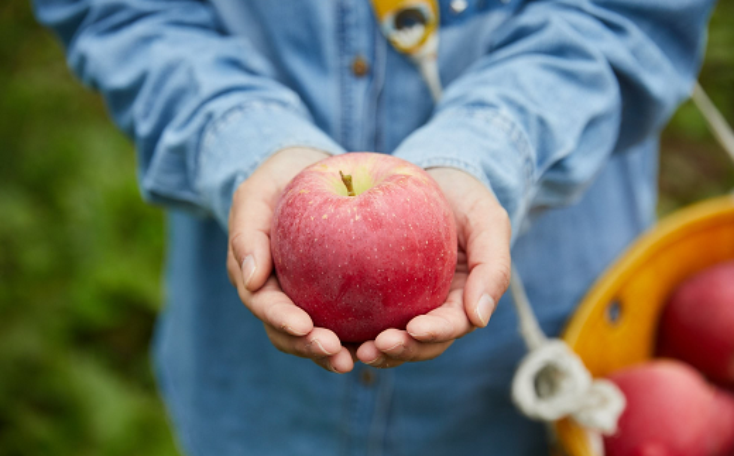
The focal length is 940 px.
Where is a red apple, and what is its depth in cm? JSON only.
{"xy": [363, 243], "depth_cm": 44.1}
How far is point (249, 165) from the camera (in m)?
0.504
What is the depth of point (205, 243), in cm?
63.1
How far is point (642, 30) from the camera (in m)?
0.541
